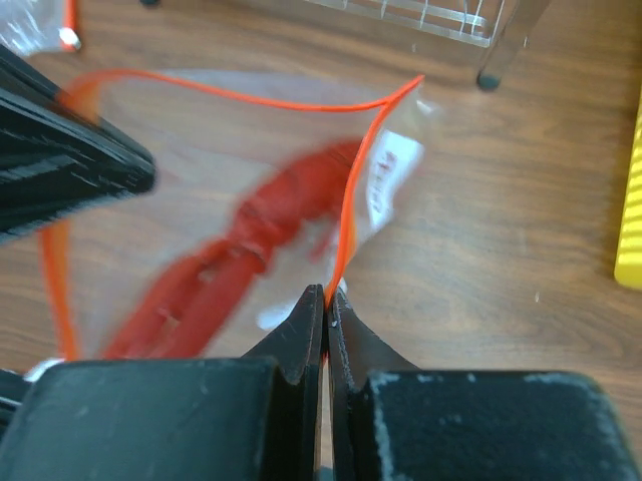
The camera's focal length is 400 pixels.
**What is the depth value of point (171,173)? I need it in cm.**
42.1 centimeters

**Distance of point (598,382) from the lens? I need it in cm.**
36.1 centimeters

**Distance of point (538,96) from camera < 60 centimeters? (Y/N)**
Y

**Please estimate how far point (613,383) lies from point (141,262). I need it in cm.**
47.6 centimeters

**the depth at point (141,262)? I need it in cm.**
41.4 centimeters

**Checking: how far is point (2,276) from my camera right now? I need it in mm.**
428 millimeters

